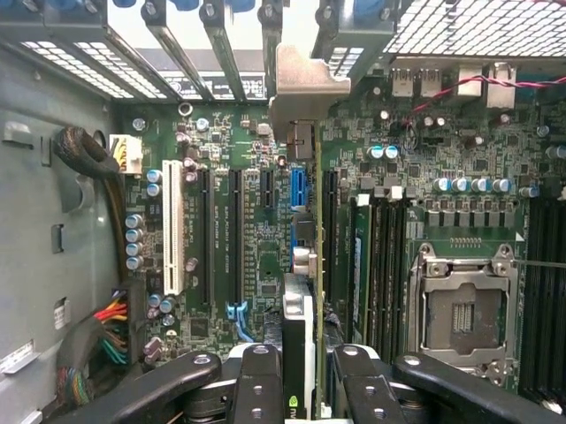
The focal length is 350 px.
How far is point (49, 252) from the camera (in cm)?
16.7
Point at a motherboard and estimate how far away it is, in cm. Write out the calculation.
Location: (429, 189)
Edge pixels: (126, 207), (527, 240)
Span in the image = √((527 - 126)² + (240 - 207)²) = 402 px
Physical span ≈ 27.4 cm
Distance = focal length · physical span / span in the image = 350 · 27.4 / 402 = 23.9 cm
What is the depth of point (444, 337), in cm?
24.0
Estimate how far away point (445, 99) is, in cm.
21.6
